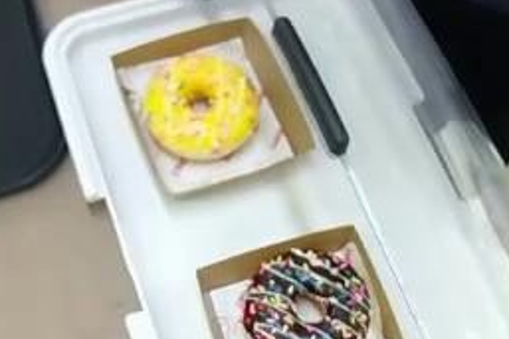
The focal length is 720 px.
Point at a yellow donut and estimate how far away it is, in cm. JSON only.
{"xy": [199, 100], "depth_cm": 59.0}
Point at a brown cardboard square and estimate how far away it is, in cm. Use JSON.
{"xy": [163, 44], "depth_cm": 60.5}
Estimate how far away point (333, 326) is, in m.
0.494
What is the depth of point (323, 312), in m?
0.507
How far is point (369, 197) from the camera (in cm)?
58.4
